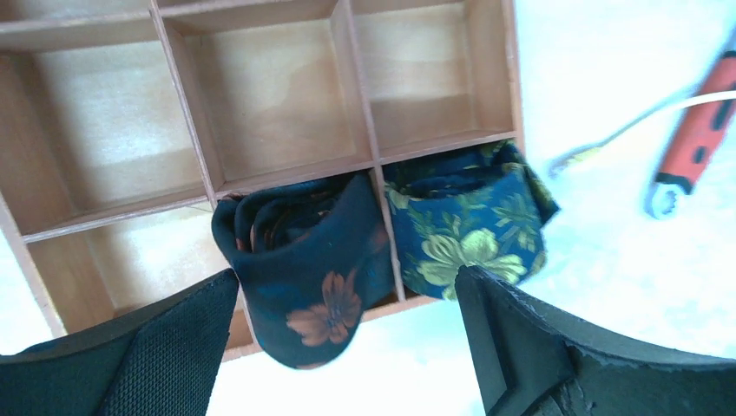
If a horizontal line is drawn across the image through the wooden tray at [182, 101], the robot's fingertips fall below it.
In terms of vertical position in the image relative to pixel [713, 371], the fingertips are further up.
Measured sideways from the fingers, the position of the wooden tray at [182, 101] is 3.2 inches left.
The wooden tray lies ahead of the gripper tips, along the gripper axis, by 2.8 inches.
